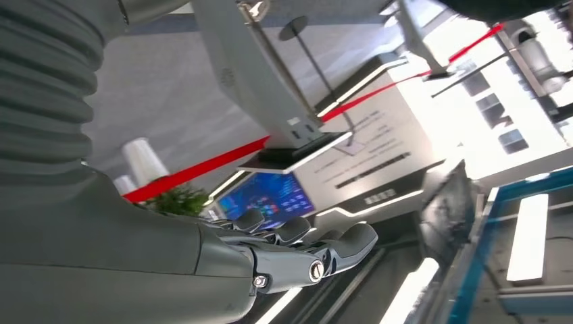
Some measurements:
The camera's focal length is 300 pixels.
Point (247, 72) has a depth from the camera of 1423 millimeters.
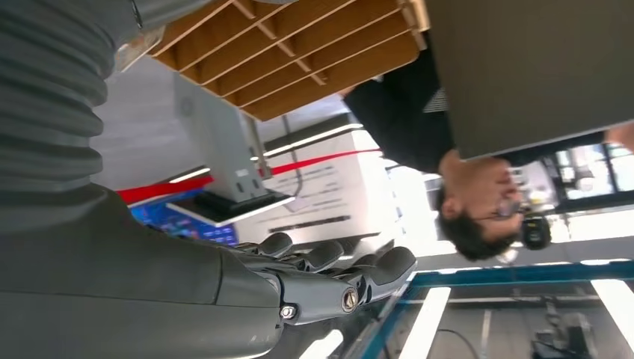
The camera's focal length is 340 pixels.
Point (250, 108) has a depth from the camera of 416 millimeters.
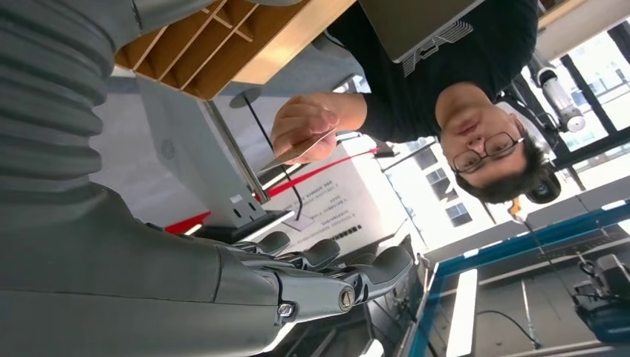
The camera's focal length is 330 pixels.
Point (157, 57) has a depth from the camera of 367 millimeters.
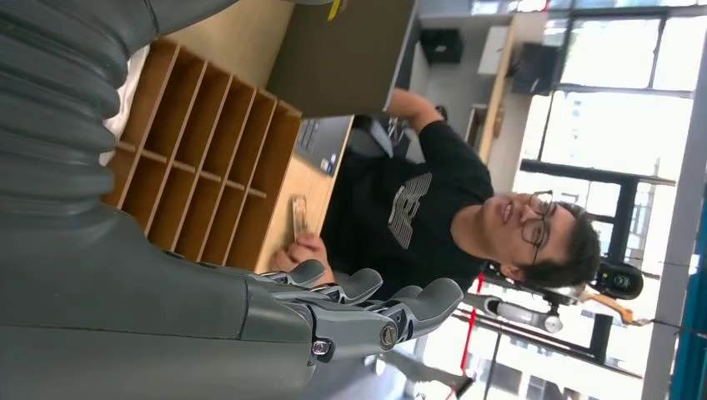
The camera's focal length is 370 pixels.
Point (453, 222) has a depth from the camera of 831 millimeters.
